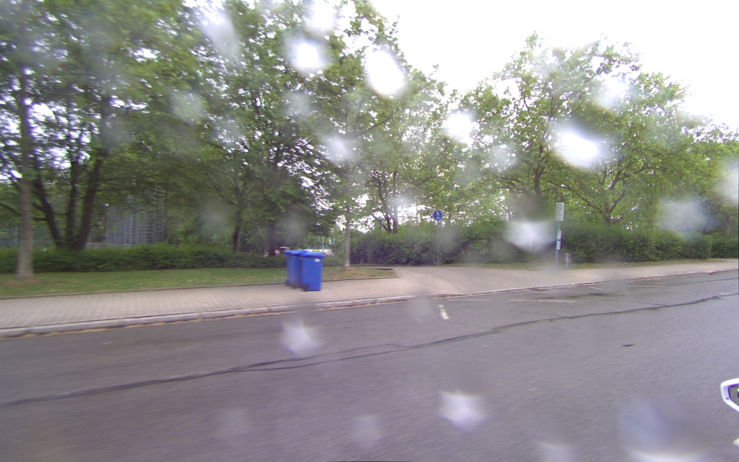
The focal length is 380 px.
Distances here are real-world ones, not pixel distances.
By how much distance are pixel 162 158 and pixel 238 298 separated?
726cm

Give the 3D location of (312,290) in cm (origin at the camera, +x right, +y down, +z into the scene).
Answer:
(-167, 151, 1056)

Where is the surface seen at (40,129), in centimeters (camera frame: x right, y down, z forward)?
(-1198, -363, 1368)

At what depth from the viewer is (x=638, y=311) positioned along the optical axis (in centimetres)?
785

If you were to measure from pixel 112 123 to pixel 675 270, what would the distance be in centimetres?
2542

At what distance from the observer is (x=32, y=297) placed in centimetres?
844

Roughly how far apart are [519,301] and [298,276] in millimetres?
6102

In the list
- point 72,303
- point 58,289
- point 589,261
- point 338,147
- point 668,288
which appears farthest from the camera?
point 589,261

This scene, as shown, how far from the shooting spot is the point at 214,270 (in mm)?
13000

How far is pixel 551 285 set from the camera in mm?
12897

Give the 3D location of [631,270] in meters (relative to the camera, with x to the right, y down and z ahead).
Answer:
(12.45, 1.67, 18.18)

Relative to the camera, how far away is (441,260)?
20.7 m

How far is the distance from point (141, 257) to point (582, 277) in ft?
55.8

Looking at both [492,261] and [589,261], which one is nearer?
[492,261]

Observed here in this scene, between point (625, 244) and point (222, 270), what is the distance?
2551 centimetres

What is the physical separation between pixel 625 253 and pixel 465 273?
55.8ft

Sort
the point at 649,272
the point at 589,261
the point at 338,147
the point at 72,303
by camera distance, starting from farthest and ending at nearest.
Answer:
the point at 589,261 > the point at 649,272 > the point at 338,147 > the point at 72,303

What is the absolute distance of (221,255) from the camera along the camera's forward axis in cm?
1513

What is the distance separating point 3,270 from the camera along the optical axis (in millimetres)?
11525

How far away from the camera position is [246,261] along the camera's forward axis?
15162mm

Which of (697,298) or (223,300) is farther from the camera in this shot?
(697,298)

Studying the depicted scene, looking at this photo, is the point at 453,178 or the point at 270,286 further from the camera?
the point at 453,178

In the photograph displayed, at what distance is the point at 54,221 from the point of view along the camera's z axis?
1342cm
